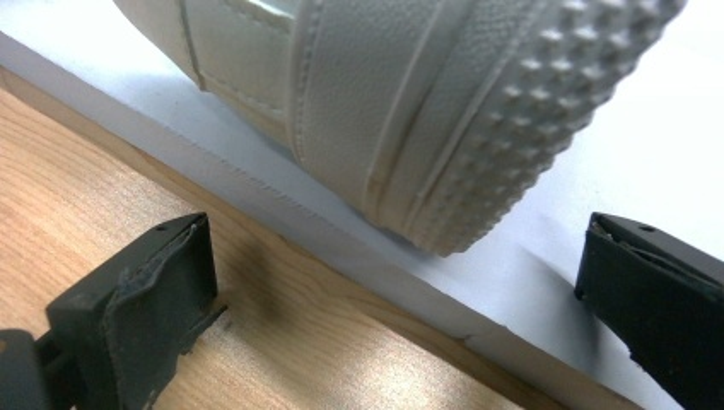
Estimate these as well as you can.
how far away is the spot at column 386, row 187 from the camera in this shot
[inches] 2.4 inches
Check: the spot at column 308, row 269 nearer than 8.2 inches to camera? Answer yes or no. yes
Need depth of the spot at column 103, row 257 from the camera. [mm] 97 millimeters
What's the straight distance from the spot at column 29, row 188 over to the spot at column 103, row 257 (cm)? 3.2 centimeters
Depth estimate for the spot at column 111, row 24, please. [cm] 12.1 centimeters
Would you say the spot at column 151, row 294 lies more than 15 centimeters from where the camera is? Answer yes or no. no
